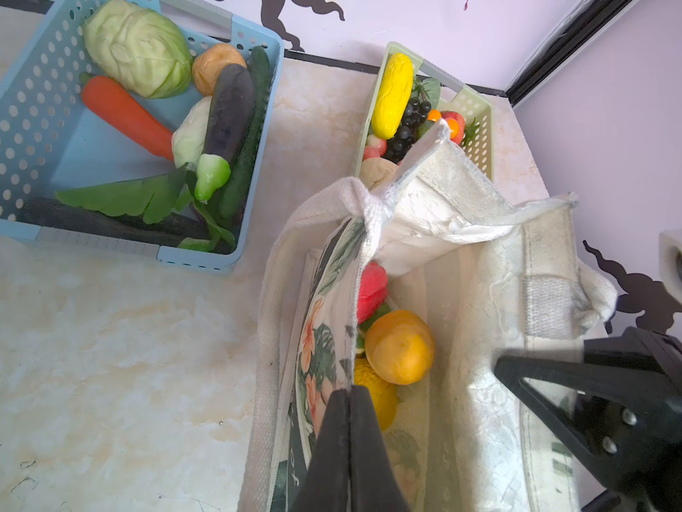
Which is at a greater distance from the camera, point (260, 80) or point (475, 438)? Point (260, 80)
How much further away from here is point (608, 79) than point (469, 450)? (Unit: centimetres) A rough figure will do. About 35 centimetres
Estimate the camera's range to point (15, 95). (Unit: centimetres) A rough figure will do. About 24 centimetres
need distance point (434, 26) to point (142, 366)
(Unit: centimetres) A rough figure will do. About 67 centimetres
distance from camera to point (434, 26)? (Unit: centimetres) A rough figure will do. About 52 centimetres
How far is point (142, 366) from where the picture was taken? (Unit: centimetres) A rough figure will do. About 28 centimetres
